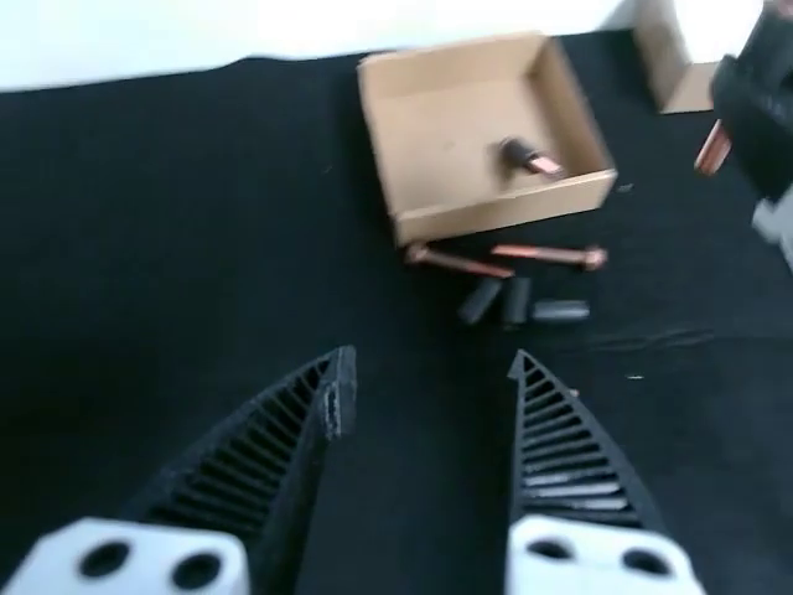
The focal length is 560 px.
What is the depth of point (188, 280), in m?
0.40
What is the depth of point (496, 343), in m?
0.38
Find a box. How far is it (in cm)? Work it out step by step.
Position in the image: (483, 123)
Opposite edges: (374, 154), (590, 111)
Size in the image = sqrt((590 - 374)^2 + (154 - 111)^2) = 220 px
True size: about 16.1 cm
Distance from the camera = focal length * true size / size in the image = 560 * 16.1 / 220 = 41.0 cm
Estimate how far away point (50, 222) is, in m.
0.42
